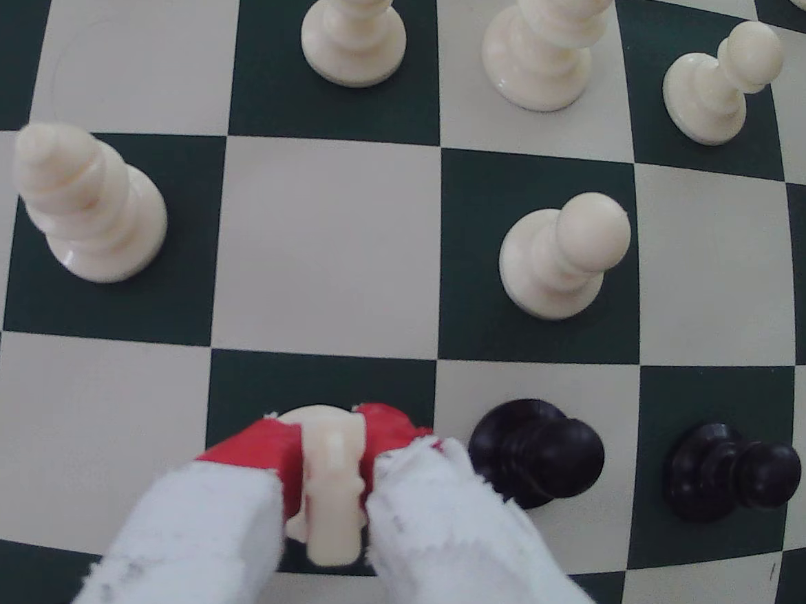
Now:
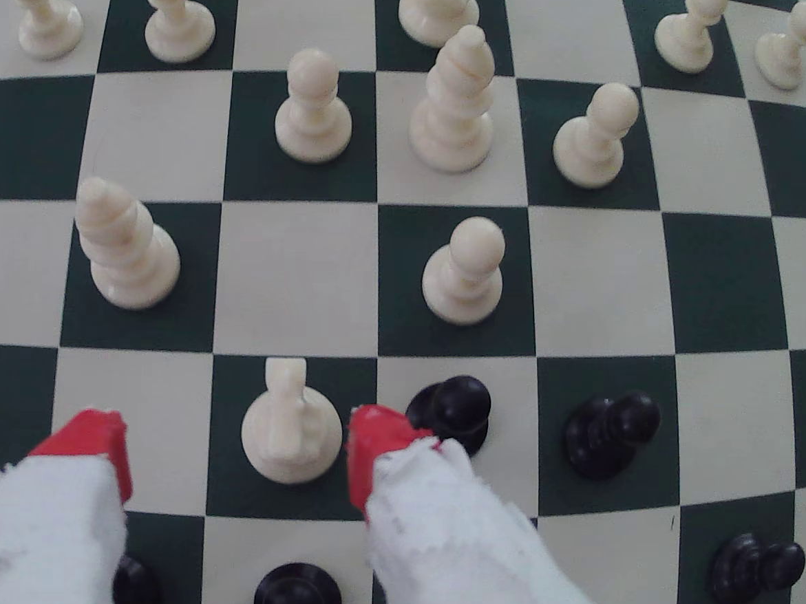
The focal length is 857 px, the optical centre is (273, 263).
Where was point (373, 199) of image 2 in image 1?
[434, 141]
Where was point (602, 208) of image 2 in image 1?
[720, 173]
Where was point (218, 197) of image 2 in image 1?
[222, 129]
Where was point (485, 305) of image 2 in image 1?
[582, 298]
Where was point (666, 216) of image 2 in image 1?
[791, 188]
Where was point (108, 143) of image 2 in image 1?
[74, 52]
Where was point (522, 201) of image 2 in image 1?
[626, 156]
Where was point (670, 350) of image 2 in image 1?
[790, 360]
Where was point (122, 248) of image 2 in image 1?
[85, 214]
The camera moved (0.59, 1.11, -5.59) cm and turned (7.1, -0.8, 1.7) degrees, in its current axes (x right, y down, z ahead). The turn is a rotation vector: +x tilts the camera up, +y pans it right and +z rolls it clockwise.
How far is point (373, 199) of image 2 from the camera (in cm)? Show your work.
Match in image 1: (434, 141)
Lens distortion: small
With the camera's turn undone = (434, 141) rotated by (-7.1, 0.8, -1.7) degrees = (443, 243)
Parallax in x = 443 - 373 = 70 px
Pixels from centre = 443 - 273 = 170 px
Depth = (focal length * move right - pixels from centre * move ahead) / parallax = (857 * 0.59 - 170 * (-5.59)) / 70 = (505.63 - (-950.3)) / 70 = 1455.93 / 70 = 20.8 cm
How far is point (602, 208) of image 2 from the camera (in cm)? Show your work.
Match in image 1: (720, 173)
Lens distortion: too large to triangulate
Estimated depth ~ 19.9 cm
